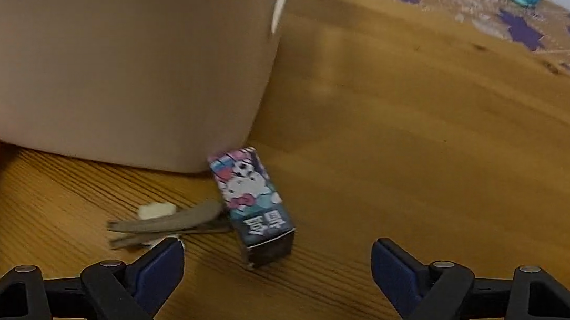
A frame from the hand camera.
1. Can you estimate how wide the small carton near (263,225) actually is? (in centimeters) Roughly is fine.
2 centimetres.
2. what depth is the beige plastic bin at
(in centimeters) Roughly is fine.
12 centimetres.
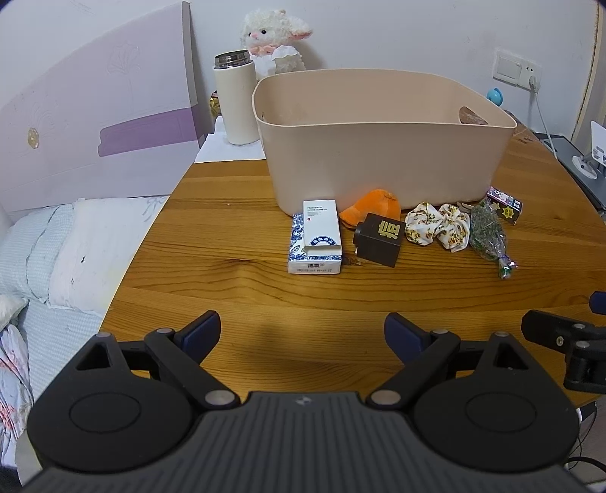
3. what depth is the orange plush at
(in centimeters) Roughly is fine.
26 centimetres.
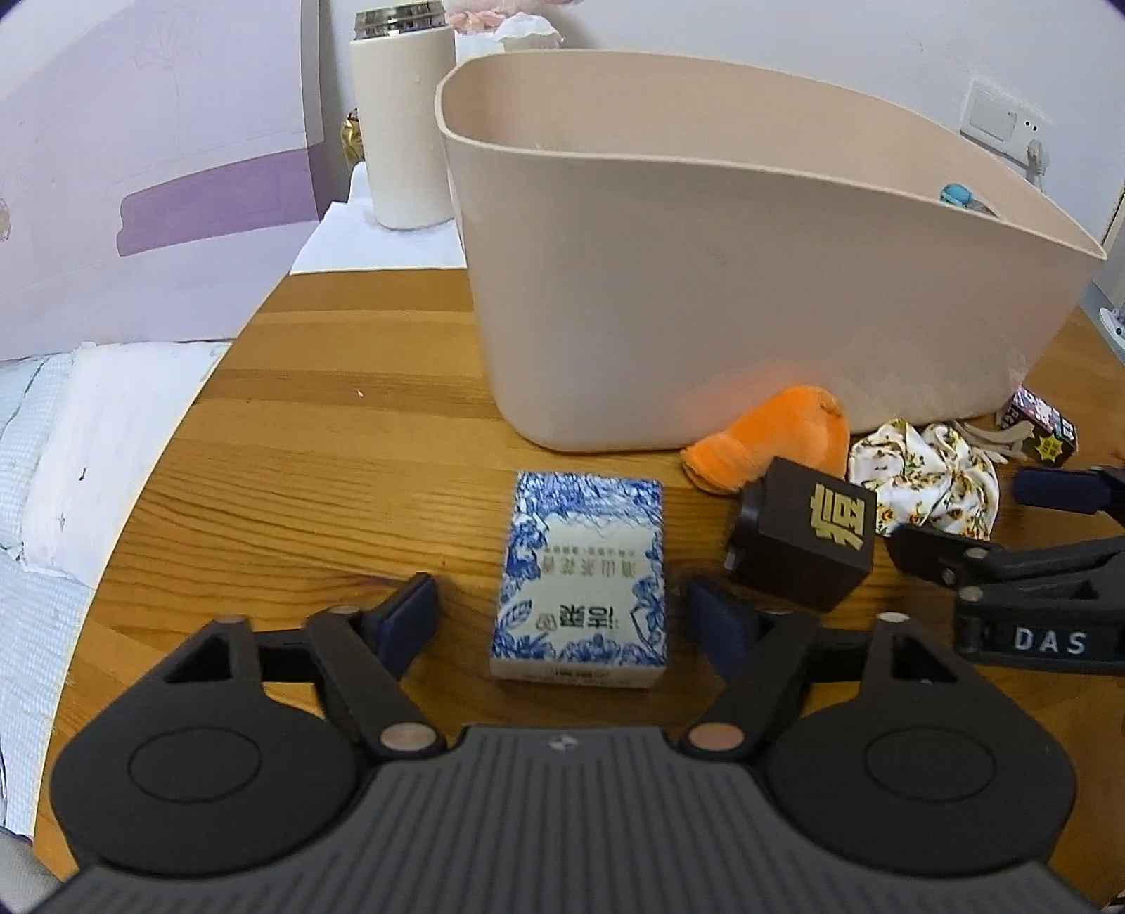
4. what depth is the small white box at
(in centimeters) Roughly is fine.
14 centimetres.
